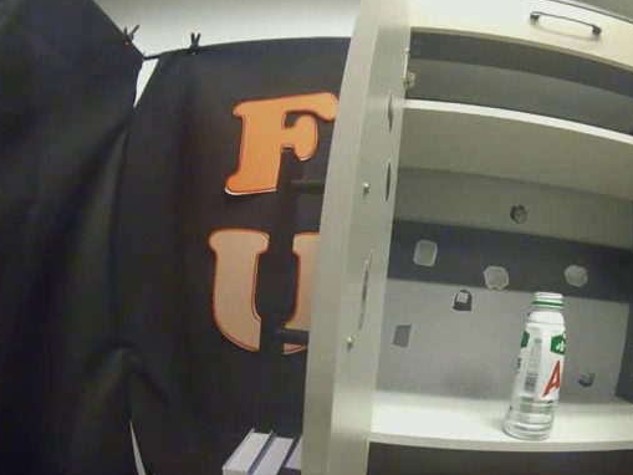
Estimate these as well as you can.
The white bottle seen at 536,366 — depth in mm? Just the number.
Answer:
387
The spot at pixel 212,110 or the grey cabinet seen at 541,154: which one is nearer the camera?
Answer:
grey cabinet seen at 541,154
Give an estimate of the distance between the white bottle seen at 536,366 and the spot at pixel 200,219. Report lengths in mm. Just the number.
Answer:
848
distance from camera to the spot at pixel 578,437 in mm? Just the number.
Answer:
358
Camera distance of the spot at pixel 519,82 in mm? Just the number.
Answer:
585
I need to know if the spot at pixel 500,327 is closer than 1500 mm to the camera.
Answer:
Yes.
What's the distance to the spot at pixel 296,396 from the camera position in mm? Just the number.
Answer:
925
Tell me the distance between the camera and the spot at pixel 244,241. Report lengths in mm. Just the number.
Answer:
977
